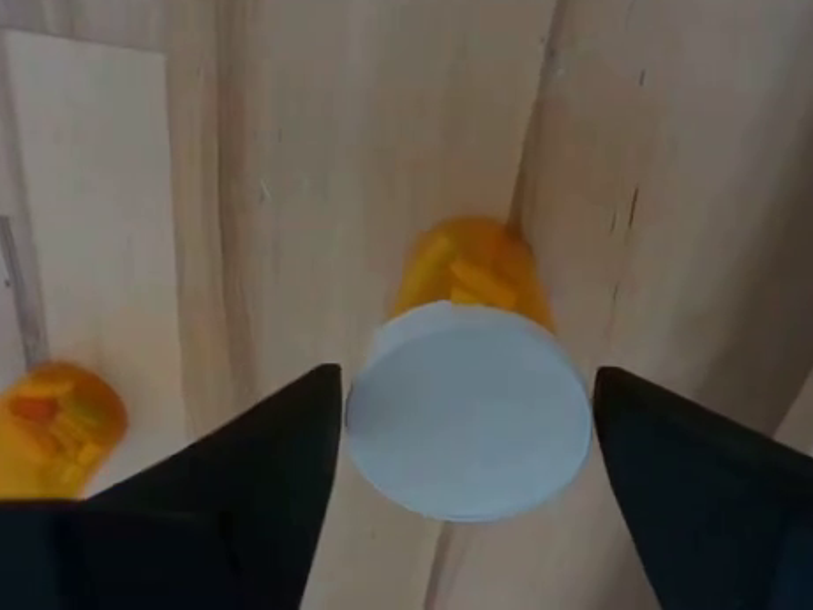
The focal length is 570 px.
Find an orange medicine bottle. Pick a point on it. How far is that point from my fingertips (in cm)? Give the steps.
Where the fingertips would meet: pixel (480, 397), depth: about 11.0 cm
Orange medicine bottle: pixel (468, 275), depth: about 13.7 cm
Forward = object depth - fingertip depth = 13.7 - 11.0 = 2.7 cm
Right of the fingertips: about 0.0 cm
Down from the fingertips: about -2.4 cm
Distance = sqrt(forward^2 + right^2 + down^2) = sqrt(2.7^2 + 0.0^2 + (-2.4)^2) = 3.6 cm
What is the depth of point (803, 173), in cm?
14.4
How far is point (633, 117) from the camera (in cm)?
14.2
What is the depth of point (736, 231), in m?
0.15
